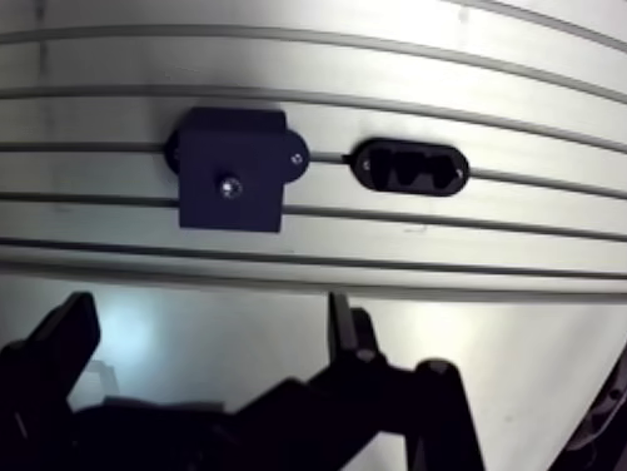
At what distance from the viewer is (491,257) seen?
458 mm

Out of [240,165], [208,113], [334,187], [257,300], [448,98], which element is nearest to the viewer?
[240,165]

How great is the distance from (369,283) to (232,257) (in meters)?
0.134

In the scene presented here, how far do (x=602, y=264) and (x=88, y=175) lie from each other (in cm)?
54.3

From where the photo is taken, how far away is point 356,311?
0.517 feet

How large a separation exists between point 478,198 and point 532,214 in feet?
0.214

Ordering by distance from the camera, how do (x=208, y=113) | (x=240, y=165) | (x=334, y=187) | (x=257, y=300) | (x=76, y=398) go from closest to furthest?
(x=240, y=165), (x=208, y=113), (x=334, y=187), (x=257, y=300), (x=76, y=398)

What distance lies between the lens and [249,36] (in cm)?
35.0

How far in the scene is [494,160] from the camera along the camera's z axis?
0.411 metres

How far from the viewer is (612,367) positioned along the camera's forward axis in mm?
540

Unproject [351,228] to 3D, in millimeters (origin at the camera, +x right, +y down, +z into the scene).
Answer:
(34, -6, 433)

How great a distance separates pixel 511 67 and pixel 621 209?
212 millimetres

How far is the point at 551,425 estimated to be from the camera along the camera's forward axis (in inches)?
22.84

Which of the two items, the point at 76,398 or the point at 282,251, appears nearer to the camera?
the point at 282,251

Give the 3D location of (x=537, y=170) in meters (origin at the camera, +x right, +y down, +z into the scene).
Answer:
(0.213, -0.062, 0.418)

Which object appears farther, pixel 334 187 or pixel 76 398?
pixel 76 398

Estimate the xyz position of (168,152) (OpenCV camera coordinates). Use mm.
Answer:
(-118, -69, 377)

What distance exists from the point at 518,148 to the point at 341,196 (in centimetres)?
17.1

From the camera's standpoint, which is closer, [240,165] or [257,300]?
[240,165]

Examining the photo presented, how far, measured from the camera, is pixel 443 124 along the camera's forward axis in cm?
39.2

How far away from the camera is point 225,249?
17.07 inches

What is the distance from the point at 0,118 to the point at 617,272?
67.4 centimetres

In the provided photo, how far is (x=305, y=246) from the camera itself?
437 mm
